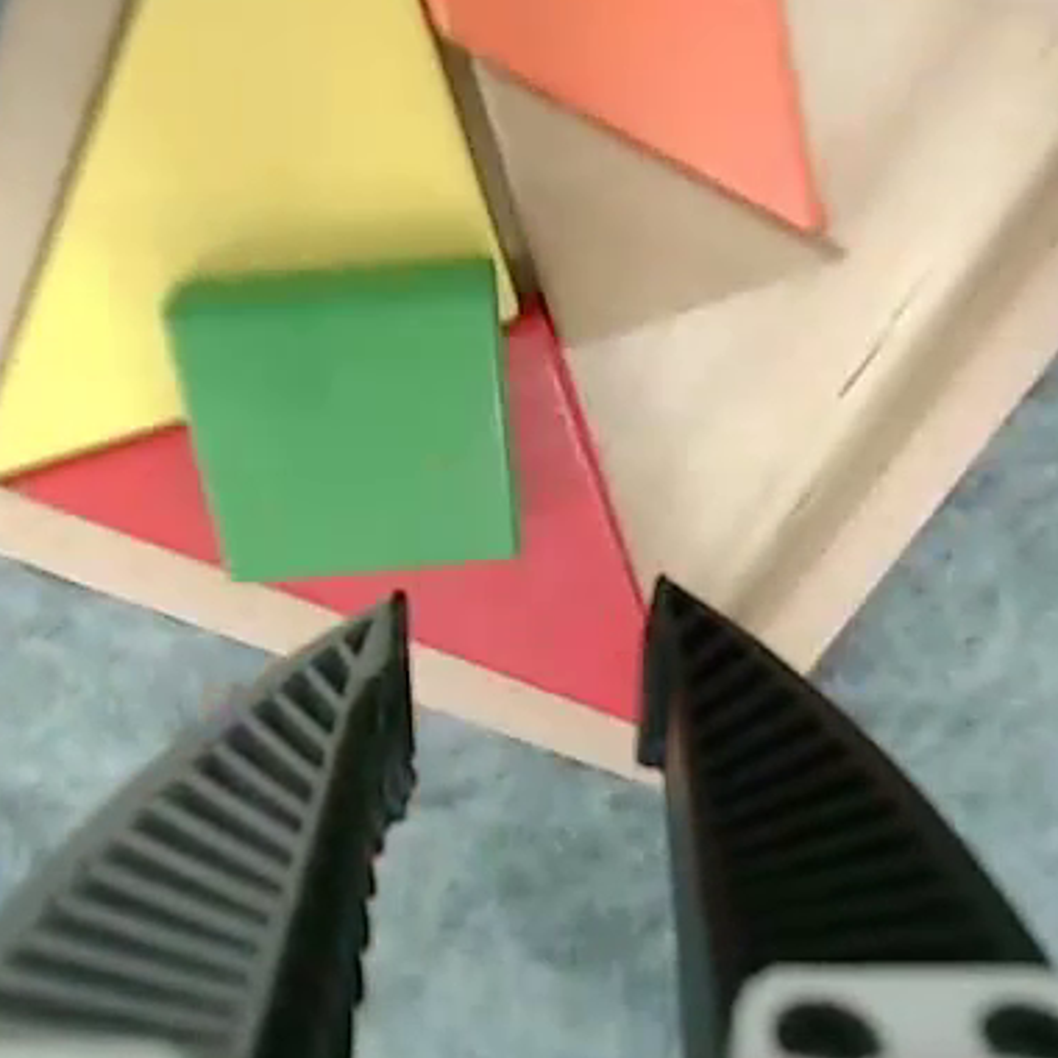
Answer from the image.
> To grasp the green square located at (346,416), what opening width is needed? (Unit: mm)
33 mm
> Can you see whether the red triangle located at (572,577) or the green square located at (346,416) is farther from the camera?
the red triangle
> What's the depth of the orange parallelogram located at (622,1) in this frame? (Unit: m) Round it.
0.11 m
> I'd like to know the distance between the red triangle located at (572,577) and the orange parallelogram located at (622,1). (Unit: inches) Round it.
3 in
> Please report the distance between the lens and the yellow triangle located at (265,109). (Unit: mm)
117 mm
